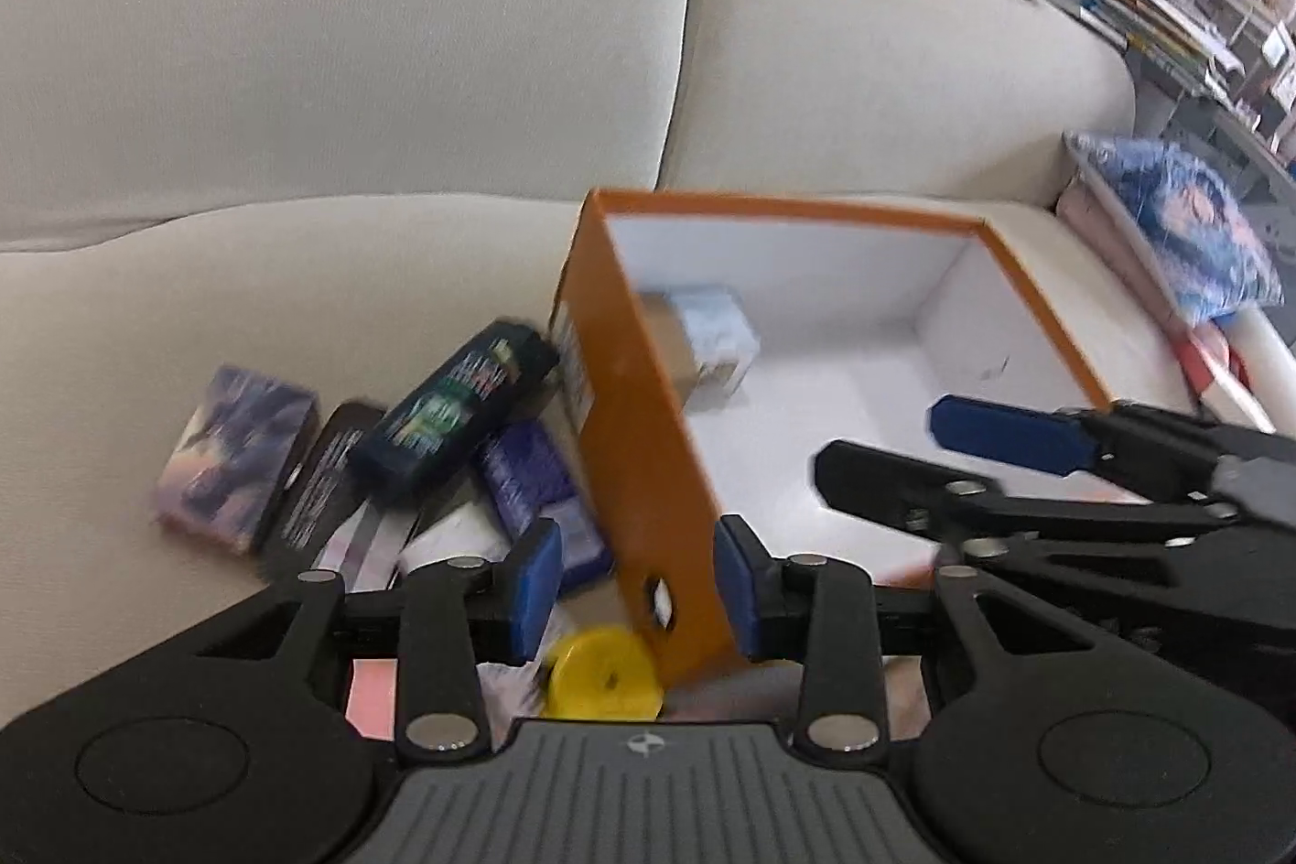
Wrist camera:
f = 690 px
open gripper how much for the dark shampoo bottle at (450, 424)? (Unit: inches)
It measures about 1.5 in.
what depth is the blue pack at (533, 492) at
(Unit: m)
Estimated at 0.306 m.
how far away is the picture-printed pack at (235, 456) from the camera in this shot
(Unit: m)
Somewhere near 0.258 m.
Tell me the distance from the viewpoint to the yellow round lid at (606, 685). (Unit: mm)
Roughly 256 mm.
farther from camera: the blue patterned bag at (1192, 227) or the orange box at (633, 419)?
The blue patterned bag is deeper.
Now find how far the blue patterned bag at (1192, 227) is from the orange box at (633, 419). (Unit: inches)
30.5 in or so.
